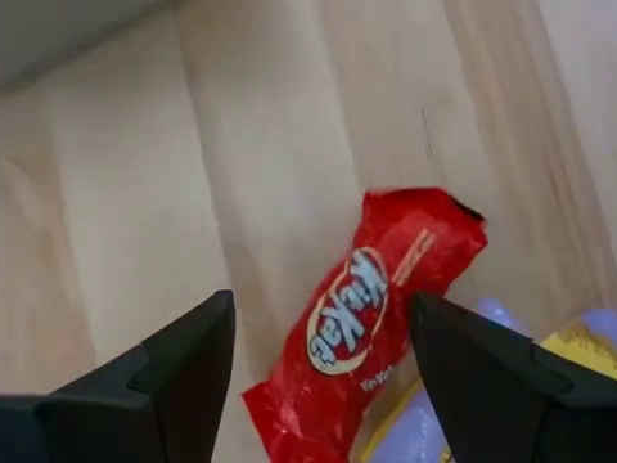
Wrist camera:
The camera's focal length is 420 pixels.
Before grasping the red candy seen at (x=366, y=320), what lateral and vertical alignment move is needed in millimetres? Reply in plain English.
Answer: 11 millimeters right and 3 millimeters down, roughly.
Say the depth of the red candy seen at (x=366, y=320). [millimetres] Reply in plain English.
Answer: That's 109 millimeters.
